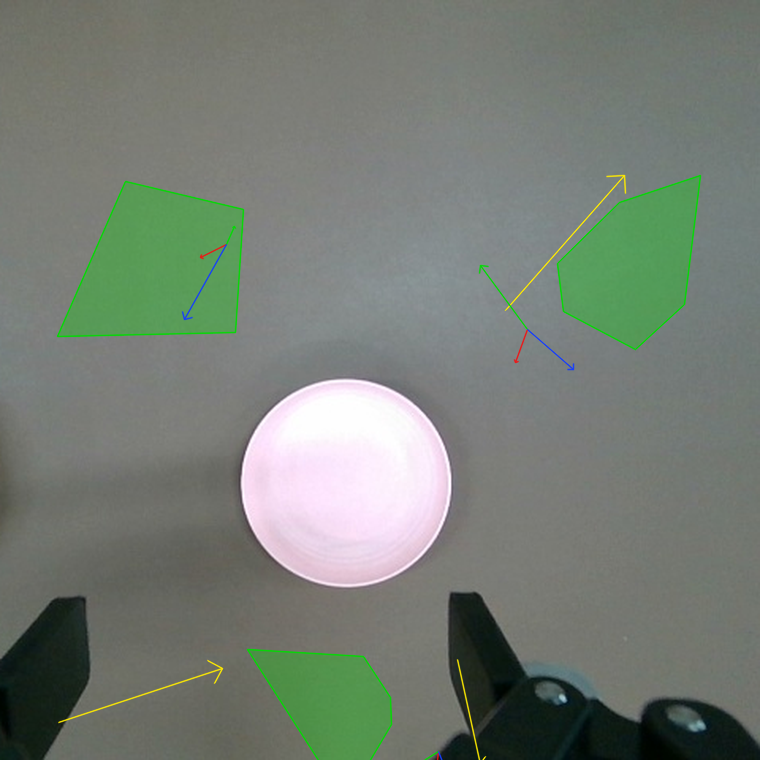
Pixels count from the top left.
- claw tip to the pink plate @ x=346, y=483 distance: 43.2 cm
